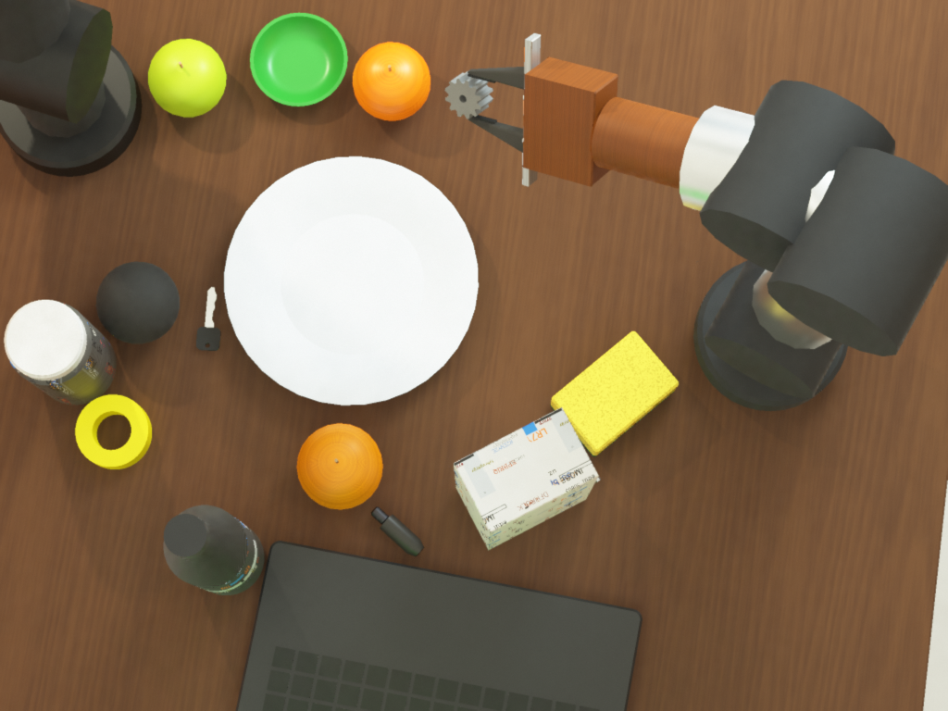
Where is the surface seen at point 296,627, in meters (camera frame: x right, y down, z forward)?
(-0.142, 0.218, 1.558)

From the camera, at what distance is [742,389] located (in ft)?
5.142

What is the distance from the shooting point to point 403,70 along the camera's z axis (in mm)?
1589

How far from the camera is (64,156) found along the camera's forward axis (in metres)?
1.602

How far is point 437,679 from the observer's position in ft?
5.087

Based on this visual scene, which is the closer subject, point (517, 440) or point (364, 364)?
point (517, 440)

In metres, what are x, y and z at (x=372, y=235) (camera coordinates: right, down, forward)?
(-0.084, -0.100, 1.622)

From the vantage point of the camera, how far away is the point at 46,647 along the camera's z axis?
5.143 feet

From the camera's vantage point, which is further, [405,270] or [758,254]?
[405,270]

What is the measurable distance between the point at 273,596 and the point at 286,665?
0.056 meters

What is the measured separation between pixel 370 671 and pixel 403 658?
1.09 inches

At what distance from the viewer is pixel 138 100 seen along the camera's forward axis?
5.328 feet

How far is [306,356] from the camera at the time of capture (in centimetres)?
159.9

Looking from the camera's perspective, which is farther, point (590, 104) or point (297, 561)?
point (297, 561)

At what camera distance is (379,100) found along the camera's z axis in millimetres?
1594

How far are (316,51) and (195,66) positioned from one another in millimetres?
112

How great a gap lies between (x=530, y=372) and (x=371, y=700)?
0.296 metres
